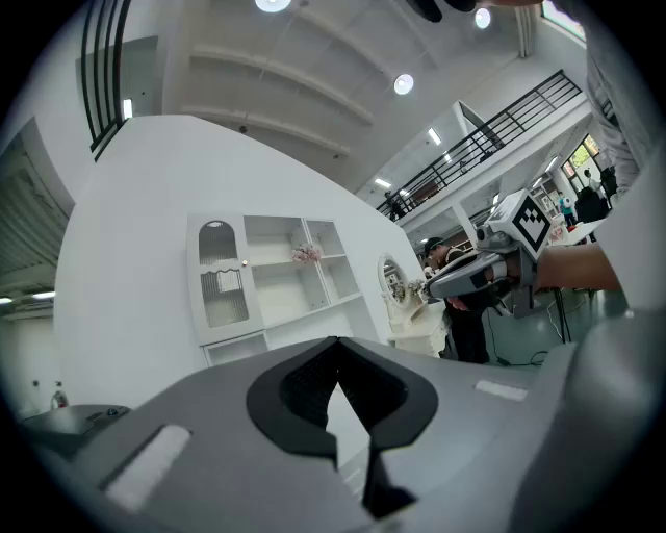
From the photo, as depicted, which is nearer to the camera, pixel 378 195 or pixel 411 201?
pixel 411 201

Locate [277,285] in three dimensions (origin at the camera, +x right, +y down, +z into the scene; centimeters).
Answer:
(-37.0, 14.0, 99.3)

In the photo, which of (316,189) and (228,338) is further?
(316,189)

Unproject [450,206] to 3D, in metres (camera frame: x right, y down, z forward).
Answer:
(2.648, -1.318, 2.972)

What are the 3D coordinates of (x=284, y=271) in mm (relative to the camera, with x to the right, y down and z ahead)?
(-320, 44, 999)

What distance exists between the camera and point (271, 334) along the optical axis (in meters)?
0.844

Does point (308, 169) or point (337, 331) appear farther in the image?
point (308, 169)

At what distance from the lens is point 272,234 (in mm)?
1095

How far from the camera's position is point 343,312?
1.217 meters

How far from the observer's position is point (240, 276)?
0.669 m

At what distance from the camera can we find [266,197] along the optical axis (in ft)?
3.859

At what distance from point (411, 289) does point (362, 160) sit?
455.7 cm

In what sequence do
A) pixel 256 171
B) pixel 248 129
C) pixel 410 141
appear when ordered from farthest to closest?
pixel 410 141 → pixel 248 129 → pixel 256 171

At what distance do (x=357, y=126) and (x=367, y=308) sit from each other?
16.188ft

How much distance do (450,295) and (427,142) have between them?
20.079 feet

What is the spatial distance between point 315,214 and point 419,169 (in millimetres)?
5482

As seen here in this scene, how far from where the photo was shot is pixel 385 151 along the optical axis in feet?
13.124

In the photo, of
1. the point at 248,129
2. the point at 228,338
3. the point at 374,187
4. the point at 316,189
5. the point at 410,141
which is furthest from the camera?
the point at 374,187

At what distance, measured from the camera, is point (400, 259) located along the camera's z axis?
209.8 cm

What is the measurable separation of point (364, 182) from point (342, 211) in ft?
12.863

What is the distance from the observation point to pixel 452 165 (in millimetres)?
3276

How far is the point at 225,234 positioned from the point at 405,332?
160.1cm

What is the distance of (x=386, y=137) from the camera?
3.728 meters
